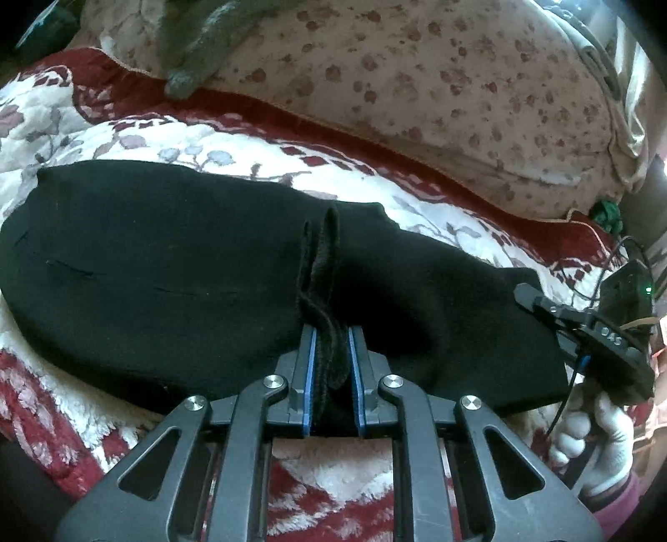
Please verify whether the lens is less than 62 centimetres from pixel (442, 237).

Yes.

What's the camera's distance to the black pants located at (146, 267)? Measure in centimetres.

11.0 centimetres.

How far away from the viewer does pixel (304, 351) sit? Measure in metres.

0.096 metres.

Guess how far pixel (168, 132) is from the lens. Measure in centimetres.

22.1 centimetres.

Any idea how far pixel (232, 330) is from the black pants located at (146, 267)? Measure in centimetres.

5.9 centimetres.

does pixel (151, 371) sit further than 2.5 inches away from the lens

Yes.

